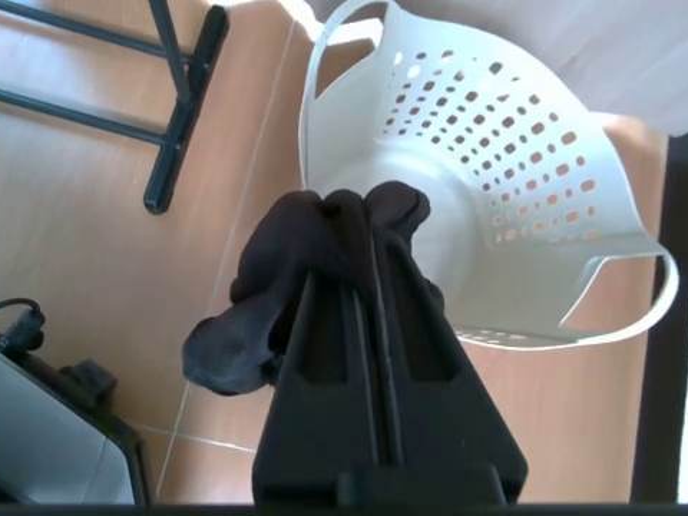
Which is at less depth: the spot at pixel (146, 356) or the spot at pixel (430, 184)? The spot at pixel (146, 356).
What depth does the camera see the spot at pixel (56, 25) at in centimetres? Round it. 82 cm.
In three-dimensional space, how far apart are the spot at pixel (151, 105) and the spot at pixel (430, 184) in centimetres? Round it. 53 cm.
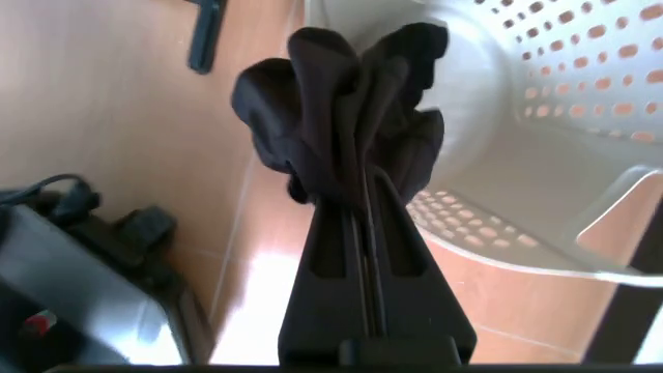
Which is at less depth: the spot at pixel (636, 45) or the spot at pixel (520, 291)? The spot at pixel (636, 45).
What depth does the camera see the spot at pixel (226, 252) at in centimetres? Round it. 69 cm.
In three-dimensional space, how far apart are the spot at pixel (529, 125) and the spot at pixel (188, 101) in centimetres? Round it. 62 cm.
